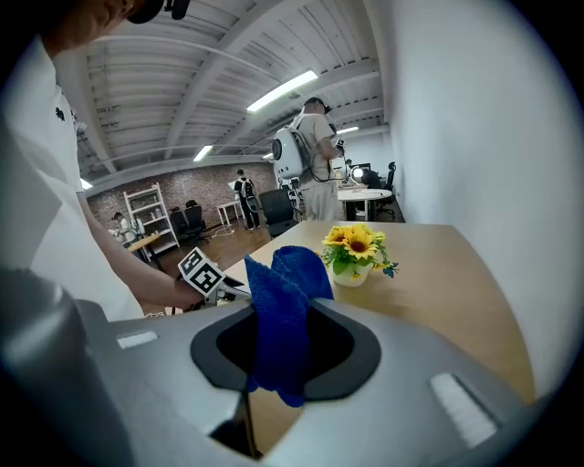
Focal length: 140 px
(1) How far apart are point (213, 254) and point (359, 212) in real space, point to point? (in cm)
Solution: Just about 317.5 centimetres.
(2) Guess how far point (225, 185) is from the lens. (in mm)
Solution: Point (225, 185) sits about 4729 millimetres away.
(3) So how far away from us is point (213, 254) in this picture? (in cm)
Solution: Depth: 246.4 centimetres.
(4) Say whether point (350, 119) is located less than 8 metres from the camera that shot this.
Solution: yes
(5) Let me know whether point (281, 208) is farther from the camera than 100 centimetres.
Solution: yes
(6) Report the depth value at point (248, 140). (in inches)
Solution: It's about 155.6 inches away.
